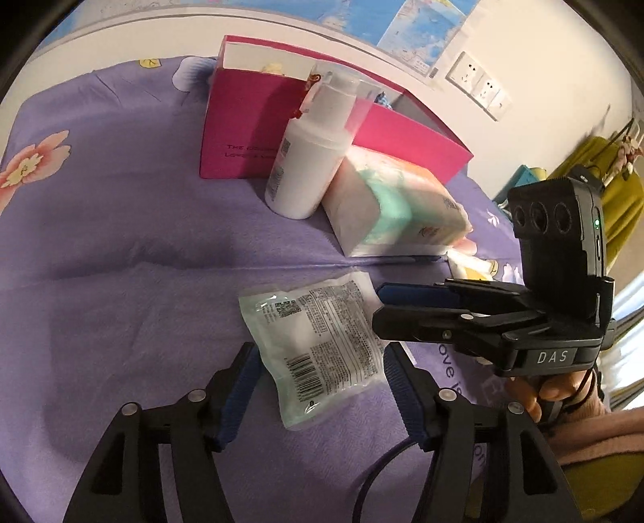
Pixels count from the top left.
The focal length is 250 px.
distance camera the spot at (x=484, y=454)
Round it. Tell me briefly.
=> Close to 13 centimeters.
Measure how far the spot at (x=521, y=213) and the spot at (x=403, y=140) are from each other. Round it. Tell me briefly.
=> Estimated: 12 centimeters.
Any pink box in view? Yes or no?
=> yes
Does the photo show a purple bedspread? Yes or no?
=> yes
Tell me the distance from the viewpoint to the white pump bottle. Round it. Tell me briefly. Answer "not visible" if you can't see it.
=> I'd estimate 14 centimeters.
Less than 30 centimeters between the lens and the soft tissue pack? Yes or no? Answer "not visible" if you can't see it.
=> yes
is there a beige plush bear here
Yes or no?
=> no
